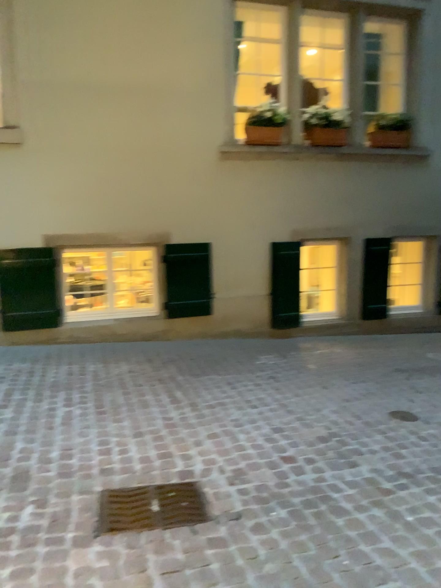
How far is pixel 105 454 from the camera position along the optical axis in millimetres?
2734

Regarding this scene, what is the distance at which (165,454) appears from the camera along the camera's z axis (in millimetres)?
2766

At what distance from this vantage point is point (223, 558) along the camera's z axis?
1.89m

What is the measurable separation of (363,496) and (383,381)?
193 cm

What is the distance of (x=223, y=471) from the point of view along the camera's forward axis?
8.54 ft

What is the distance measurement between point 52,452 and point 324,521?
1518mm

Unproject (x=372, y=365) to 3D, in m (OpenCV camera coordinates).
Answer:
(1.44, 0.73, 4.58)

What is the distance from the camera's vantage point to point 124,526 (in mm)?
2096

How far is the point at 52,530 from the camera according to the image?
204cm

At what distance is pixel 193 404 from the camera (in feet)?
11.5

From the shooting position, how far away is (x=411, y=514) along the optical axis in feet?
7.23

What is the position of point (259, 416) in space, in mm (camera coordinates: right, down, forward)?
(275, 880, 3336)

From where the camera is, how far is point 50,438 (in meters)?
2.89

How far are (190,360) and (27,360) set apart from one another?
1.47 metres

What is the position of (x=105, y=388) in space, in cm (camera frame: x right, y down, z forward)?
(-88, 78, 376)

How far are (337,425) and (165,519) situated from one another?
1.47 meters
